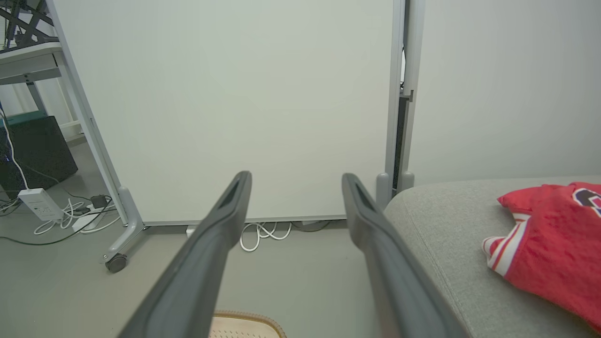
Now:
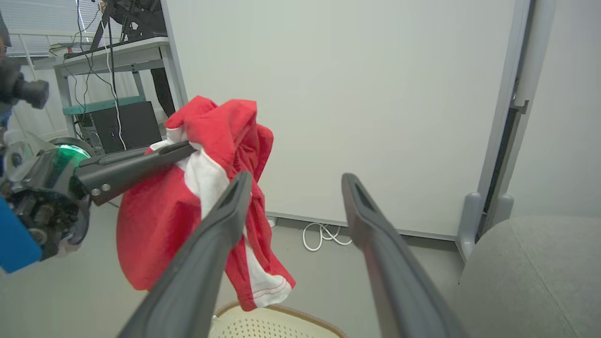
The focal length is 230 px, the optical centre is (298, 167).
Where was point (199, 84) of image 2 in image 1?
[102, 92]
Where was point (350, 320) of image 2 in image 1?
[289, 308]
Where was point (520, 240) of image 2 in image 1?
[407, 207]
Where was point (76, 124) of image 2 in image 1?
out of view
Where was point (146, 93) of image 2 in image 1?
[47, 107]
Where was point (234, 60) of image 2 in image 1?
[139, 64]
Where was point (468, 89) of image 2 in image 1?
[365, 84]
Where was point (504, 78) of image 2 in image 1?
[392, 72]
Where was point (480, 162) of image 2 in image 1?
[384, 146]
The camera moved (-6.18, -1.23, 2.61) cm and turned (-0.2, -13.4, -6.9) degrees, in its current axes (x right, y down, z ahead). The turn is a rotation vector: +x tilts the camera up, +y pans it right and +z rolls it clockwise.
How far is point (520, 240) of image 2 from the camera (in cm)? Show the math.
Same point in image 1: (407, 207)
Lens distortion: too large to triangulate
Depth: about 34.7 cm
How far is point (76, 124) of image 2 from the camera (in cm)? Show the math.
Same point in image 1: out of view, so can't triangulate
Depth: about 145.7 cm
